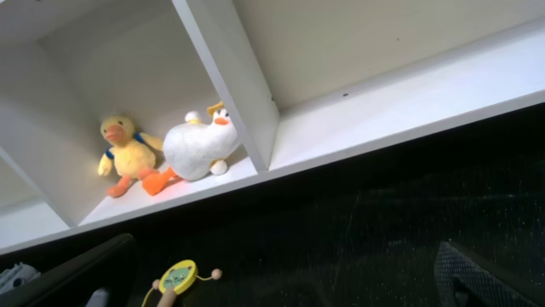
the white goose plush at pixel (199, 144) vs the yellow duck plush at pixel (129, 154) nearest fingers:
The white goose plush.
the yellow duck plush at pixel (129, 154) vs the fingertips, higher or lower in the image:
Higher.
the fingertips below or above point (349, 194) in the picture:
Below.
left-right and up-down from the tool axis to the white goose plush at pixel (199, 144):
Left: 3.7 inches; down: 2.9 inches.
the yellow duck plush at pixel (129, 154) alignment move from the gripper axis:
Left: 9.2 inches; down: 5.3 inches.
